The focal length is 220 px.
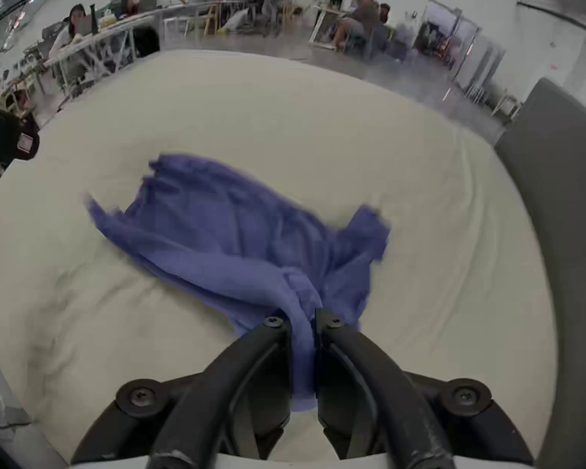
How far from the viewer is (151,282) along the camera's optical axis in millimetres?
251

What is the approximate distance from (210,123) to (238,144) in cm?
11.4

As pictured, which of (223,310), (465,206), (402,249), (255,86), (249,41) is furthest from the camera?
(249,41)

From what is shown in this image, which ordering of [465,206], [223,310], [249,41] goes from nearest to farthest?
1. [223,310]
2. [465,206]
3. [249,41]

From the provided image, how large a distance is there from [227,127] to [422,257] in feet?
1.551

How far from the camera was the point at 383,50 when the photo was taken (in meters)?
3.593

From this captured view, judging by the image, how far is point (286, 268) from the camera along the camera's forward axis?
0.643 feet

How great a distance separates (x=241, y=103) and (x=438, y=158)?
1.868 ft

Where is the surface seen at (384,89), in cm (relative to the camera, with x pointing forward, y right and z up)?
(71.0, 38.1, 59.8)

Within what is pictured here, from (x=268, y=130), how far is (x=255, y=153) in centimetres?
8.5

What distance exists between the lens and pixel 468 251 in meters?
0.340

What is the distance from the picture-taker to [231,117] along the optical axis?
452mm

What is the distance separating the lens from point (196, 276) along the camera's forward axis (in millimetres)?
243

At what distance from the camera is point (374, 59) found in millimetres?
3022

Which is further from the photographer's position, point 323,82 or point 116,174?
point 323,82

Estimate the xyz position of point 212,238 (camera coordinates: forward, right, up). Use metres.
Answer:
(0.223, -0.086, -0.005)

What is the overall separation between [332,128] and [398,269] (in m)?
0.362

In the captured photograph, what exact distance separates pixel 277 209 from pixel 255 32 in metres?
4.706

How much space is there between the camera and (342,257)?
28.9 cm

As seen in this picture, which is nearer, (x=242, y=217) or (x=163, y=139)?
(x=242, y=217)

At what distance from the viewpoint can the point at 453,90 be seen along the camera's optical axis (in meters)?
3.266

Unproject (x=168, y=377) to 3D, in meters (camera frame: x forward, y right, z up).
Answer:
(0.195, -0.149, -0.174)
